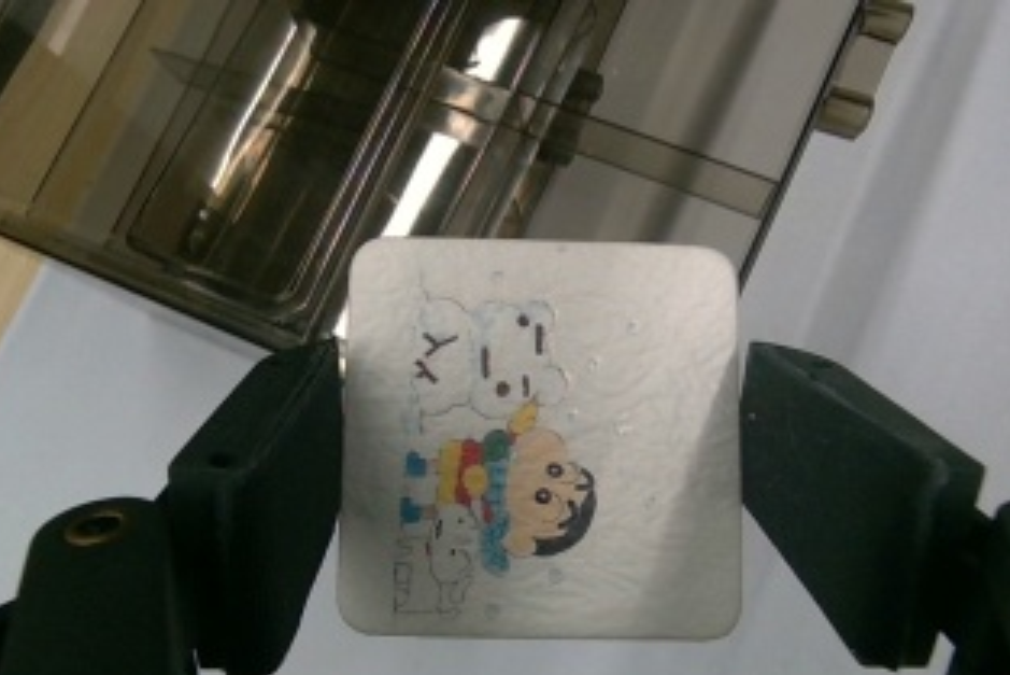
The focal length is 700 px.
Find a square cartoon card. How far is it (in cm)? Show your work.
Location: (540, 508)
Endpoints: (539, 633), (544, 242)
Size in the image = √((544 − 539)² + (633 − 242)²) = 391 px
True size ≈ 5.6 cm
Depth = focal length × true size / size in the image = 700 × 5.6 / 391 = 10.0 cm
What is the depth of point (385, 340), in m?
0.102
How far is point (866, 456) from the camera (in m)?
0.076
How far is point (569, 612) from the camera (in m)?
0.098
